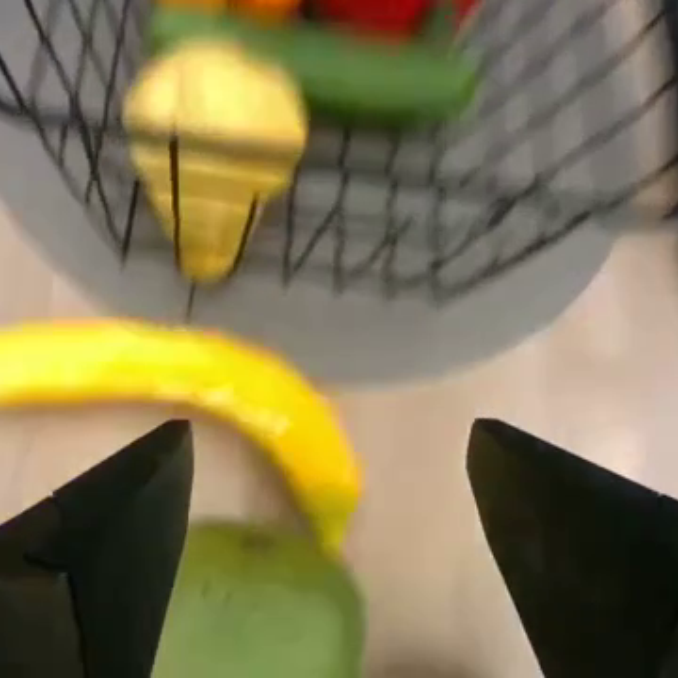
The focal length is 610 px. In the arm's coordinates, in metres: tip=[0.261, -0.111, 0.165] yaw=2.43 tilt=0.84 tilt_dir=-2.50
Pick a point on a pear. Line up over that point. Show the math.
Pear: at (255, 603)
Going straight down, the gripper lands at: (222, 541)
Error right in the picture ≈ 0.011 m
Error up in the picture ≈ -0.020 m
Picture right, in the arm's axes = (cos(yaw), sin(yaw)) = (cos(2.43), sin(2.43)) = (-0.757, 0.653)
Picture up, in the arm's axes = (-sin(yaw), cos(yaw)) = (-0.653, -0.757)
Move = error right × picture right + error up × picture up = 0.011 × (-0.757, 0.653) + (-0.020) × (-0.653, -0.757) = (0.005, 0.022) m
New position = tip + move = (0.261, -0.111) + (0.005, 0.022) = (0.266, -0.089) m
Length of the move = √(0.005² + 0.022²) = 0.023 m
Lined up to begin with (within 0.02 m)? 0.023 ≥ 0.02, so no
